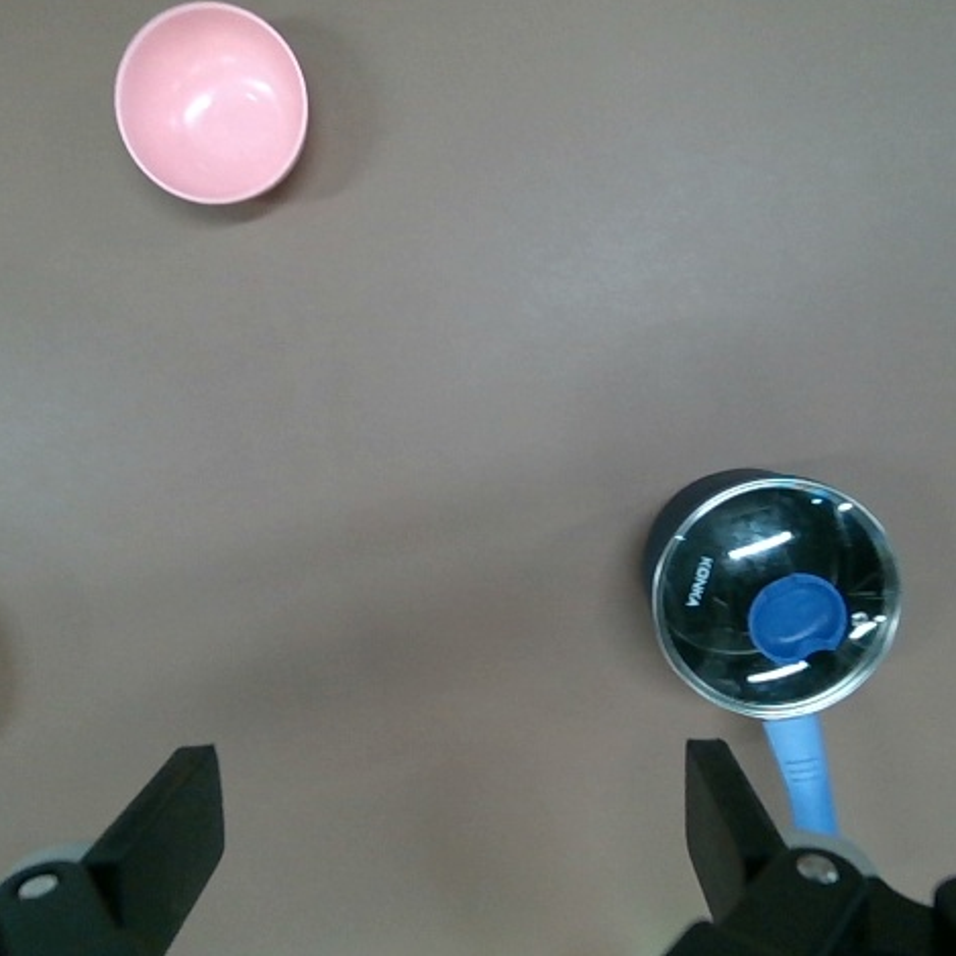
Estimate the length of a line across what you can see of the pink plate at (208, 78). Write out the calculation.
Physical size ≈ 13.3 cm
Edge pixels: (115, 102), (306, 102)
Size in the image = 306 - 115 = 191 px
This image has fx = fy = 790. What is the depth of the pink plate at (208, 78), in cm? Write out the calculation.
Depth = focal length × physical size / size in the image = 790 × 13.3 / 191 = 55.0 cm
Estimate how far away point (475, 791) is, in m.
0.66
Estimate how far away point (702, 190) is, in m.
0.59
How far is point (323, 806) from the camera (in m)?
0.66
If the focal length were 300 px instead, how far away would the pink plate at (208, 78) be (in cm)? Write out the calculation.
Depth = focal length × physical size / size in the image = 300 × 13.3 / 191 = 20.9 cm
